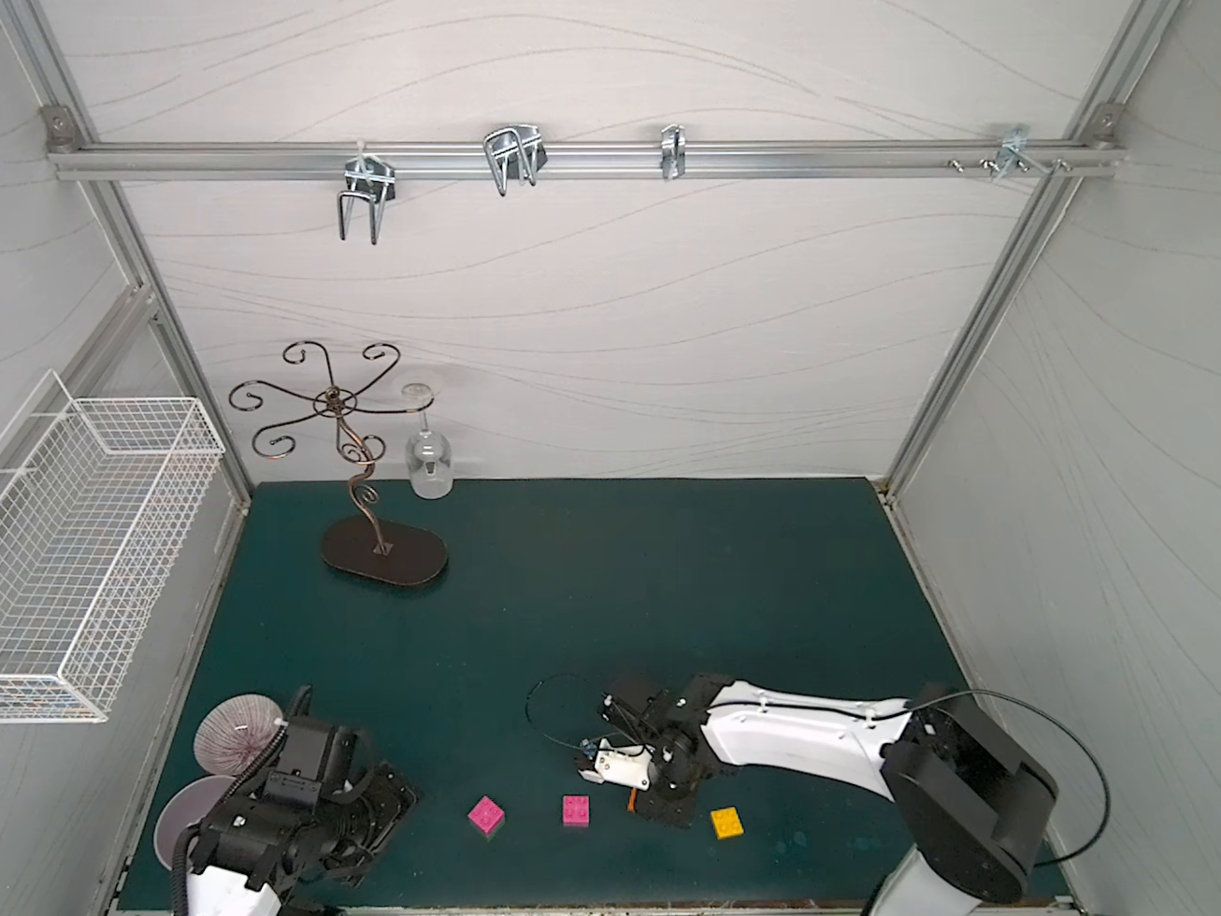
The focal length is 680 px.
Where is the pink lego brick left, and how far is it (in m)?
(487, 816), 0.825 m
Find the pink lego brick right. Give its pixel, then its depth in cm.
(575, 809), 85.3 cm
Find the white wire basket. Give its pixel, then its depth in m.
(32, 597), 0.692 m
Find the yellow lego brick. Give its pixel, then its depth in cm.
(726, 821), 85.6 cm
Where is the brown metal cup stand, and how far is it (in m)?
(368, 548), 1.116 m
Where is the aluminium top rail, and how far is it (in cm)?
(65, 161), 78.8 cm
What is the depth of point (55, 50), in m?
0.76
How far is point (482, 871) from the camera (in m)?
0.83
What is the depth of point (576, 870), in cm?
83.3
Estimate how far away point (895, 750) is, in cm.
48.1
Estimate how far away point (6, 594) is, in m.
0.68
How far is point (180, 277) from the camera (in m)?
0.96
